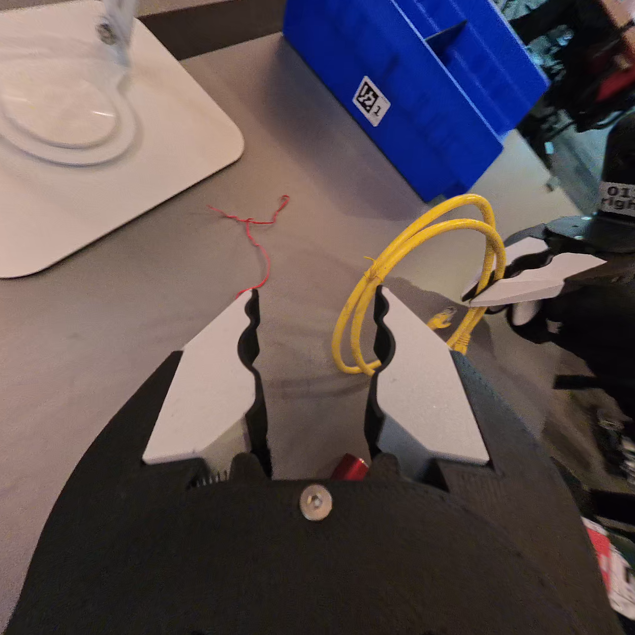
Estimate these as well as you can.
Let me know whether the grey table located at (309,144) is farther from the camera than 70 centimetres. no
Let me know whether the surface at (619,496) is farther from the camera than 80 centimetres. no
Let me know whether the surface at (461,35) is farther from the camera than 72 centimetres. no
Let me know whether the surface at (119,438) is farther from the camera than 11 centimetres. no
Let me know whether the surface at (407,295) is farther from the camera than 10 centimetres. yes
